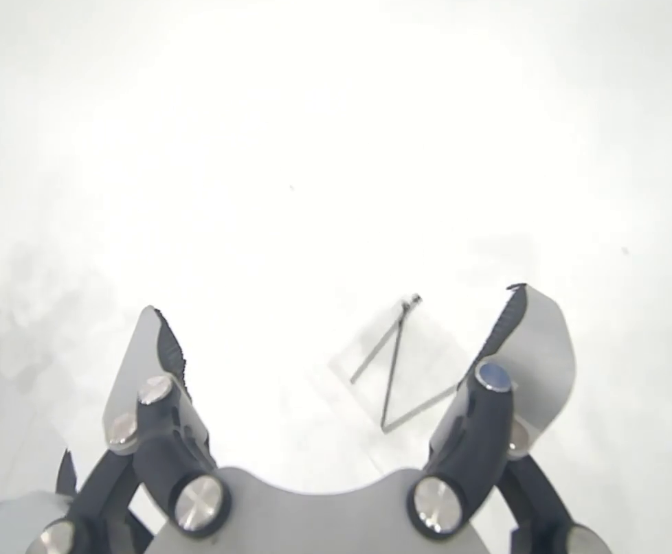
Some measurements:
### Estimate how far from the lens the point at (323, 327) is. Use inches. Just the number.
9.9

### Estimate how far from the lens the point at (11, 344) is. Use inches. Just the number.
13.9

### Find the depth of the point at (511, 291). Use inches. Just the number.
8.5

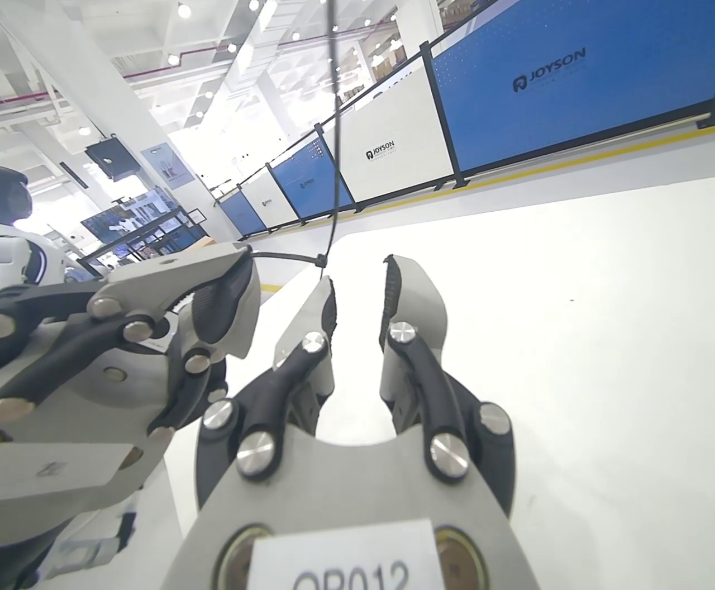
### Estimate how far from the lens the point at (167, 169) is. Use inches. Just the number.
145.6

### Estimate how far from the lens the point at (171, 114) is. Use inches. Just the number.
209.4

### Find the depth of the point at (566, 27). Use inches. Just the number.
55.3

